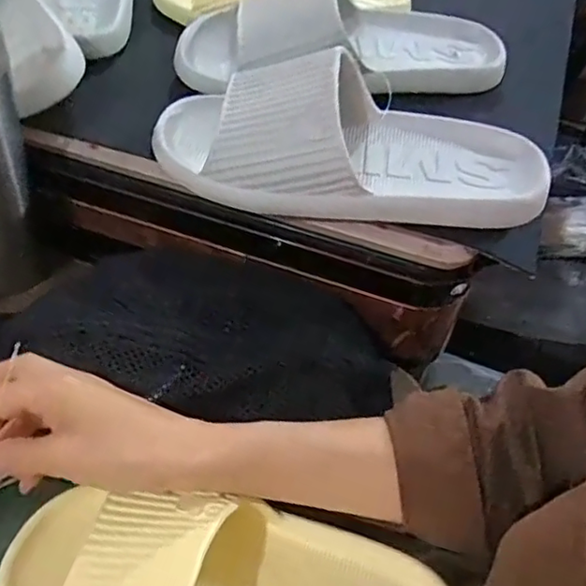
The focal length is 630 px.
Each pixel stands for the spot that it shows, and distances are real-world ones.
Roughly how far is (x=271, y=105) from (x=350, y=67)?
0.067m

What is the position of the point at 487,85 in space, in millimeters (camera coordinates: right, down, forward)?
(163, -174, 528)

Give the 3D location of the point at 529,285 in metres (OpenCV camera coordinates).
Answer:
(0.303, -0.009, 0.810)

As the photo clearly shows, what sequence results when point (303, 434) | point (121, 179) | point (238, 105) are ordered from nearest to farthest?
point (303, 434), point (238, 105), point (121, 179)

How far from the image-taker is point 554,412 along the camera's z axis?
34.1 centimetres

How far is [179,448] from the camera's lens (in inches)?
12.93

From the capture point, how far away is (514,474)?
1.120 feet

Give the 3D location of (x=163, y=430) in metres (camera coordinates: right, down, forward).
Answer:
(-0.069, 0.073, 0.332)

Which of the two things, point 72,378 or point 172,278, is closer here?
point 72,378

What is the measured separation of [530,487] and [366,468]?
0.285ft

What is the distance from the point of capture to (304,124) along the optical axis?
0.401 metres

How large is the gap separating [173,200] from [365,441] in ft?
0.742

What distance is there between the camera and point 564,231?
649 millimetres

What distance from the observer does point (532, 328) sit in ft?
2.704

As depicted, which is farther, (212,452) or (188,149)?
(188,149)

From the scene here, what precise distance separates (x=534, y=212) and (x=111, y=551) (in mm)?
328

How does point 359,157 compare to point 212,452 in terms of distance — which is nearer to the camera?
point 212,452

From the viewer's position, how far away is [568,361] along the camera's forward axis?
82.8 centimetres

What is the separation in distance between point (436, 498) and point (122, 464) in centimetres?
17.4

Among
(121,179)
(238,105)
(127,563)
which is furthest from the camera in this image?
(121,179)

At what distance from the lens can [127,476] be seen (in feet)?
1.058

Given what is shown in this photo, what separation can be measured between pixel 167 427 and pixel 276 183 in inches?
6.71

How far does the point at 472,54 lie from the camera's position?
537mm
